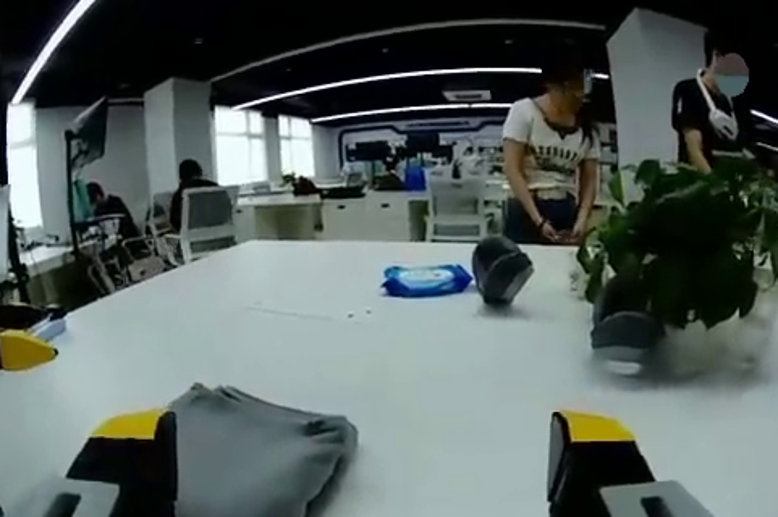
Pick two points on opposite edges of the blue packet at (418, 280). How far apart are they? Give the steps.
Physical size: about 17.7 cm
Endpoints: (384, 282), (471, 279)
Size in pixels = sqrt((471 - 384)^2 + (282 - 279)^2) = 87 px
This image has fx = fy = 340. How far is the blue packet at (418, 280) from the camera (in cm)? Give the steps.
Distance from the camera = focal length * physical size / size in pixels = 340 * 17.7 / 87 = 69.2 cm
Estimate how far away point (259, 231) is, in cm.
348.3
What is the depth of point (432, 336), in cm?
49.6
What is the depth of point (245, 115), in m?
5.811
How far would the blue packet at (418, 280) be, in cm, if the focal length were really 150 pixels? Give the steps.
Distance from the camera = focal length * physical size / size in pixels = 150 * 17.7 / 87 = 30.5 cm
